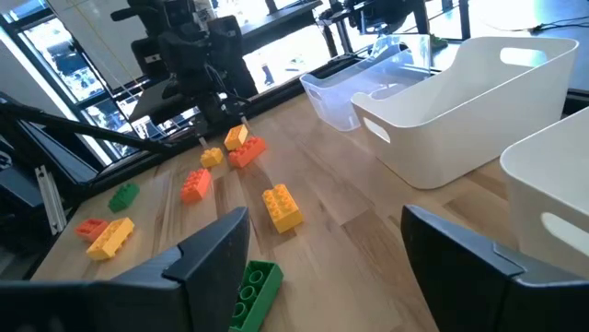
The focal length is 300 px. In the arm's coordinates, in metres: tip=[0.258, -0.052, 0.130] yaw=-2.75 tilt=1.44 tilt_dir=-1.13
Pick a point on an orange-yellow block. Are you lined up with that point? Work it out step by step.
Orange-yellow block: pixel (103, 249)
Where the gripper would land if lowered straight down: below the image
Gap right in the image ~ -0.354 m
Gap up in the image ~ 0.224 m
Image right, in the arm's axes = (cos(yaw), sin(yaw)) = (cos(-2.75), sin(-2.75)) = (-0.924, -0.382)
Image up, in the arm's axes = (-sin(yaw), cos(yaw)) = (0.382, -0.924)
Move = gap right * image right + gap up * image up = -0.354 * (-0.924, -0.382) + 0.224 * (0.382, -0.924) = (0.413, -0.072) m
Target = tip + move = (0.258, -0.052) + (0.413, -0.072) = (0.671, -0.124) m
Length of the move = sqrt(0.413**2 + (-0.072)**2) = 0.419 m
Lined up (within 0.02 m)? 0.419 >= 0.02, so no
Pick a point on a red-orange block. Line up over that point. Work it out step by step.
Red-orange block: pixel (244, 155)
Where the gripper would land if lowered straight down: below the image
Gap right in the image ~ -0.160 m
Gap up in the image ~ 0.382 m
Image right, in the arm's axes = (cos(yaw), sin(yaw)) = (cos(-2.75), sin(-2.75)) = (-0.924, -0.382)
Image up, in the arm's axes = (-sin(yaw), cos(yaw)) = (0.382, -0.924)
Move = gap right * image right + gap up * image up = -0.160 * (-0.924, -0.382) + 0.382 * (0.382, -0.924) = (0.294, -0.292) m
Target = tip + move = (0.258, -0.052) + (0.294, -0.292) = (0.552, -0.344) m
Length of the move = sqrt(0.294**2 + (-0.292)**2) = 0.414 m
Lined up before the move (within 0.02 m)? 0.414 >= 0.02, so no
